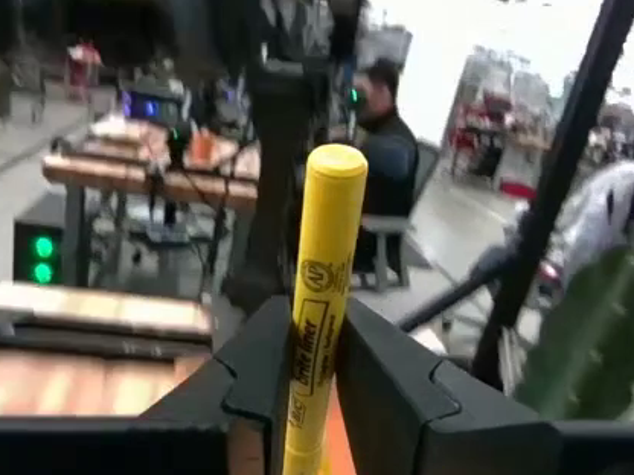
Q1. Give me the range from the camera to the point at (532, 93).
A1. It's about 4.91m away.

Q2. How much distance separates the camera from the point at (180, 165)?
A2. Roughly 1.75m from the viewpoint.

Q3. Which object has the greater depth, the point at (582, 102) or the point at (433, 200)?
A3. The point at (433, 200), I'd say.

